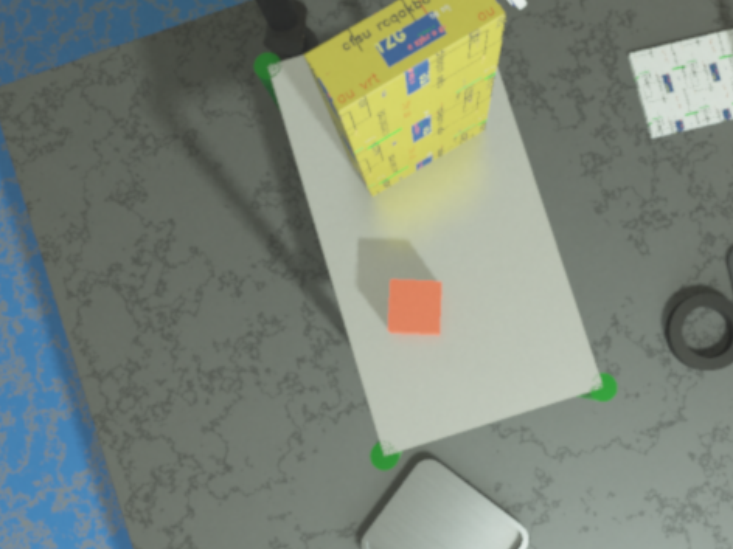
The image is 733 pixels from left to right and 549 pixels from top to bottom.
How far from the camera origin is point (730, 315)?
0.999m

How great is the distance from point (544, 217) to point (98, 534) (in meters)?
1.588

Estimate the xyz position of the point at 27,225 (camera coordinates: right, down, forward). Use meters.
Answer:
(-0.824, -0.117, 1.866)

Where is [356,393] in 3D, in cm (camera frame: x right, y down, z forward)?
(-1.3, 17.6, 106.4)

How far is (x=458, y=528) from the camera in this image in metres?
1.021

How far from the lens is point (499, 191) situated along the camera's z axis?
0.519 metres

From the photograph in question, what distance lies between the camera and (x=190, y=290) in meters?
1.110

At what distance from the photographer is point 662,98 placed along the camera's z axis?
1.064 meters

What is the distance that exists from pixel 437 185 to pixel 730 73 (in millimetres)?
770

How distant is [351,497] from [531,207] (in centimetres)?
66.3

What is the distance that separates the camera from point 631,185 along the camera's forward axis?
1.062 meters

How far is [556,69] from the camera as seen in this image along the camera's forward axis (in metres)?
1.097

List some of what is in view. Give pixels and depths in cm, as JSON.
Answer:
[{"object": "box", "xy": [412, 76], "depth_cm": 36.4}, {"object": "tray", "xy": [444, 542], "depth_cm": 102.0}, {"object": "block", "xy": [415, 307], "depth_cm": 48.0}]

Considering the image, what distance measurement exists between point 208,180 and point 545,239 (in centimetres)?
72.7

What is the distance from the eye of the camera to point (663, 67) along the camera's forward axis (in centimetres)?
107.0
